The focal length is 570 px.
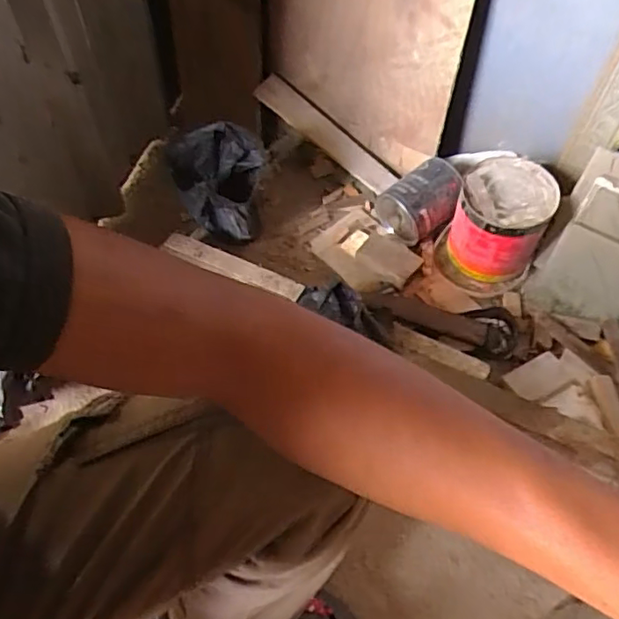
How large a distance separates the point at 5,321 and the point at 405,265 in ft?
2.588

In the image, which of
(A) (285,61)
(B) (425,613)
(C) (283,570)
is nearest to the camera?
(C) (283,570)

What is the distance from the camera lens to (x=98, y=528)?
1.195 ft

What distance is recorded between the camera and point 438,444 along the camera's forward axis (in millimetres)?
279

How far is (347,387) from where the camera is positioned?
0.282 metres

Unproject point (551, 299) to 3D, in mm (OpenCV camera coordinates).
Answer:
(413, -17, 975)

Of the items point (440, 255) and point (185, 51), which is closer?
point (440, 255)

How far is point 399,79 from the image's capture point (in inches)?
39.97

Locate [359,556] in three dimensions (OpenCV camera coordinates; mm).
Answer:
(67, 334, 774)

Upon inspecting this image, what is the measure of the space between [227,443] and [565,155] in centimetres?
88.7

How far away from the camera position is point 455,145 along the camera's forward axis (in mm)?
1087

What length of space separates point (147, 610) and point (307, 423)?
189 millimetres

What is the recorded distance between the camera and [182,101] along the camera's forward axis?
1263mm

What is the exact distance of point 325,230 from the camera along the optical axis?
3.497 feet

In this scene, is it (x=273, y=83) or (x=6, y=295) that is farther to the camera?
(x=273, y=83)

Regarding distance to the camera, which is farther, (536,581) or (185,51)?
(185,51)

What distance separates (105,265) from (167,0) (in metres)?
1.083

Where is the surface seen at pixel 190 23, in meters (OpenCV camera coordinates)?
(-0.240, -0.576, 1.152)

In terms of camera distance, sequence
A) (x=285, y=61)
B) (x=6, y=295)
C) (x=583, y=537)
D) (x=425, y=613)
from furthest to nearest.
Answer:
1. (x=285, y=61)
2. (x=425, y=613)
3. (x=583, y=537)
4. (x=6, y=295)

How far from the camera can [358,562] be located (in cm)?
77.0

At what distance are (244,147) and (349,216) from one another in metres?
0.260

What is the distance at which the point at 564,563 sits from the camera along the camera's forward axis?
26.2 centimetres

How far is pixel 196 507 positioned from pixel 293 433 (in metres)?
0.100
